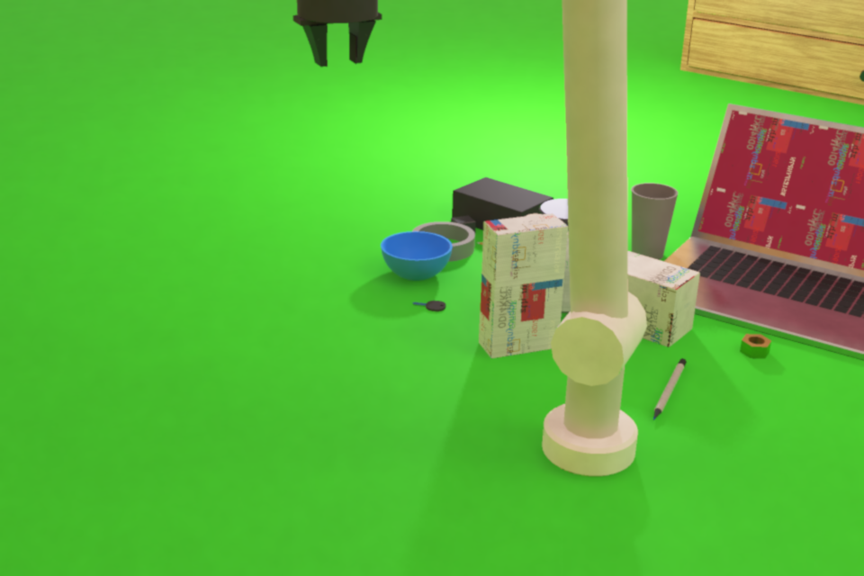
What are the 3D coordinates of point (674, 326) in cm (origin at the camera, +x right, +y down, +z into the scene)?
(30.3, 4.8, 137.1)

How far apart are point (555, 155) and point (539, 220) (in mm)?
744

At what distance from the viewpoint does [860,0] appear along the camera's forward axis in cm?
228.9

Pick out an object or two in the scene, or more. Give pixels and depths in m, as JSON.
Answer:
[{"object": "key", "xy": [432, 305], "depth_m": 1.462}, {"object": "laptop", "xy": [783, 229], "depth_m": 1.605}]

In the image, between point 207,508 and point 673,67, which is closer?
point 207,508

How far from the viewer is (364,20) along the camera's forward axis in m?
1.068

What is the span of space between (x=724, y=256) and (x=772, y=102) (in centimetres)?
90.5

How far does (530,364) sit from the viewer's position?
133.1 cm

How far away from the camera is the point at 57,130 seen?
2.102 m

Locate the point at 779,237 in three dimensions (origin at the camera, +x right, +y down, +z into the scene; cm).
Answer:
(51.0, -7.4, 160.7)

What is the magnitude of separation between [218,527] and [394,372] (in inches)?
13.24

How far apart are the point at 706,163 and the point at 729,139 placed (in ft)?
1.170

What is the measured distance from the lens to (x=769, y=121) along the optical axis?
162.9 centimetres

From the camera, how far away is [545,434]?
45.13 inches

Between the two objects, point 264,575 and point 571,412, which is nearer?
point 264,575

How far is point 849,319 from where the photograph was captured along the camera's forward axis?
1.432m

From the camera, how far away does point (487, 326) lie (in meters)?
1.341

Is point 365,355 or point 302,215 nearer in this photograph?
point 365,355
